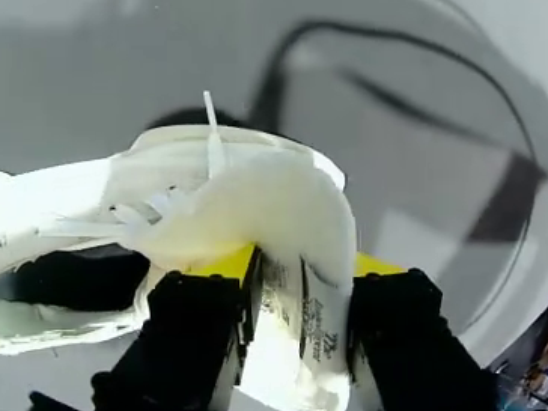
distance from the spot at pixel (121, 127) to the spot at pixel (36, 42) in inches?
3.3 inches
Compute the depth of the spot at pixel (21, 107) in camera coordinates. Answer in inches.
5.9 inches
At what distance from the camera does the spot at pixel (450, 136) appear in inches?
9.5 inches
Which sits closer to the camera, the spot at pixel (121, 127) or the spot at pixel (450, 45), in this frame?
The spot at pixel (121, 127)
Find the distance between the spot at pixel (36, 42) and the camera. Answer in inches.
5.6 inches
